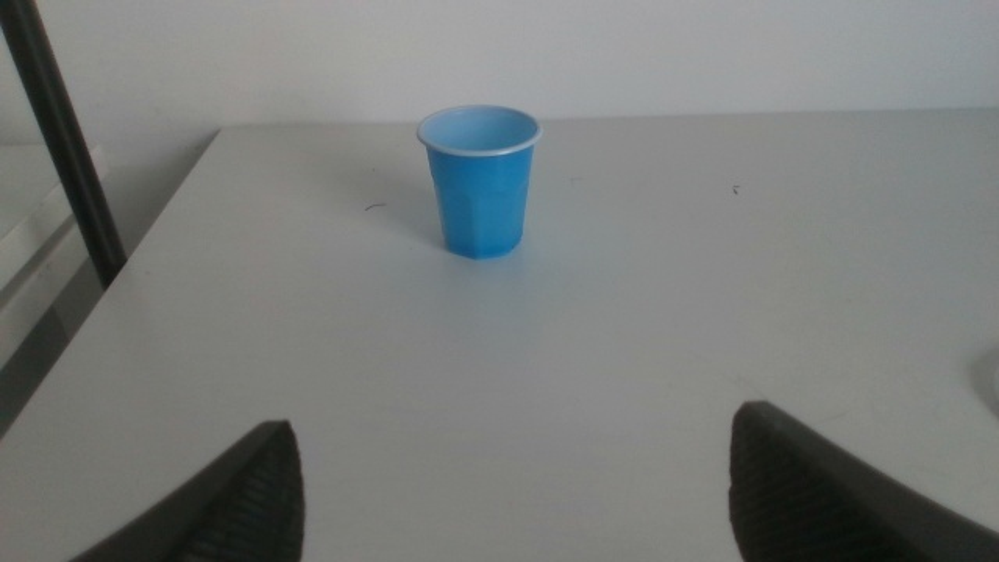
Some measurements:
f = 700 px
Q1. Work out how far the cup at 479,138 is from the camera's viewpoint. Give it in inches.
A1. Roughly 17.6in.

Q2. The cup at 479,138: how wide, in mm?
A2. Roughly 58mm.

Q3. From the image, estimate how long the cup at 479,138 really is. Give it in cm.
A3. Roughly 9.5cm.

